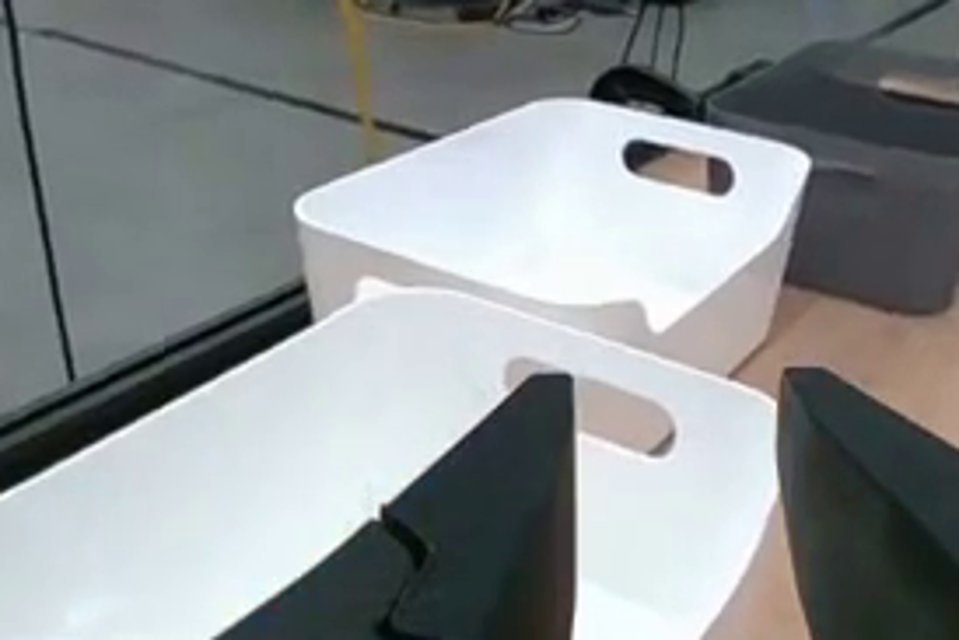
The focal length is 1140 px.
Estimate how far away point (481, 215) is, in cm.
50.9
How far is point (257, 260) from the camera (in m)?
2.511
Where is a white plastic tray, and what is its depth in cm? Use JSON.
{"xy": [509, 215], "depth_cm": 52.5}
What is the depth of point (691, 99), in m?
0.746
